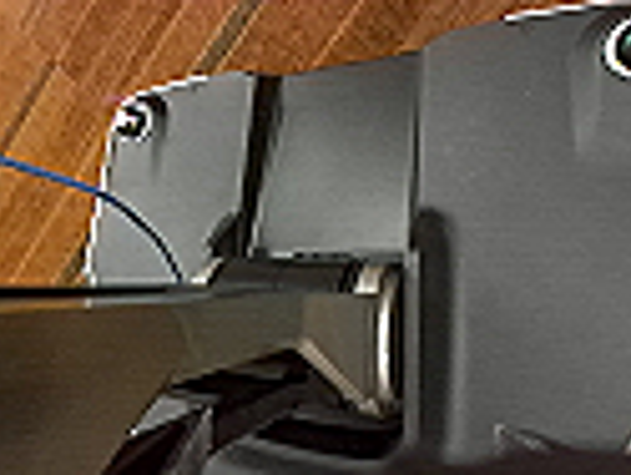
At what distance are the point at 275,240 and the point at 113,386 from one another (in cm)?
37.7

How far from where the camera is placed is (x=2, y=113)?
1096 millimetres

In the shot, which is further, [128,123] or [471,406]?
[128,123]

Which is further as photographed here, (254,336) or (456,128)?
(456,128)

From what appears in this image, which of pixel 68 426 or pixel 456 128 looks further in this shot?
pixel 456 128

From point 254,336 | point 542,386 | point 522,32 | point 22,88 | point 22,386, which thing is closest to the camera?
point 22,386

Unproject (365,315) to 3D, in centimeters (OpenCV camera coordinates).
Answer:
(3.4, 5.3, 31.4)

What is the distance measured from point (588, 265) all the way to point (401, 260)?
14.2 cm

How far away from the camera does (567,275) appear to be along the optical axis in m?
0.375

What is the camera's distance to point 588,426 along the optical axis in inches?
13.82

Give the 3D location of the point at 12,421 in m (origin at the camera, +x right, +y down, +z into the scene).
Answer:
(-0.079, 0.049, 0.114)

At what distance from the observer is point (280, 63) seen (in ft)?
2.737

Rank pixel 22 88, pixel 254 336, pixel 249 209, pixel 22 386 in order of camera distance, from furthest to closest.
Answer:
pixel 22 88 > pixel 249 209 > pixel 254 336 > pixel 22 386

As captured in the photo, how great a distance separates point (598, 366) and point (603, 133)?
184 mm

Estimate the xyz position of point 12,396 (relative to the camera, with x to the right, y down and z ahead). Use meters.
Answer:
(-0.080, 0.042, 0.114)

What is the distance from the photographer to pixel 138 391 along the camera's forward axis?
0.503ft

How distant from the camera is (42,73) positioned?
1052 mm

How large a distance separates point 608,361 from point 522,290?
7.5 centimetres

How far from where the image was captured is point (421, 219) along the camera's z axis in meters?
0.414

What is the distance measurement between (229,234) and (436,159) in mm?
227

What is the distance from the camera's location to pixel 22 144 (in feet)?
3.524

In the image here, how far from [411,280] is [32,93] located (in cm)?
110.0

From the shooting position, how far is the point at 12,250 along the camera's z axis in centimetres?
105.8
